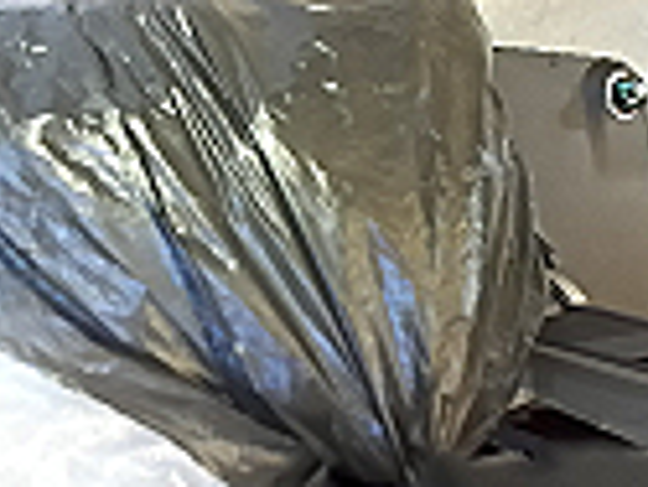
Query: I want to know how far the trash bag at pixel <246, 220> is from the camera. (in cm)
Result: 13.3 centimeters
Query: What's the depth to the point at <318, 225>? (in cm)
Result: 12.9 centimeters
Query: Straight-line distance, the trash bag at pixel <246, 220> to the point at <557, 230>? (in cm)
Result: 49.0 centimeters
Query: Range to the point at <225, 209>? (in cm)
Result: 13.5 centimeters
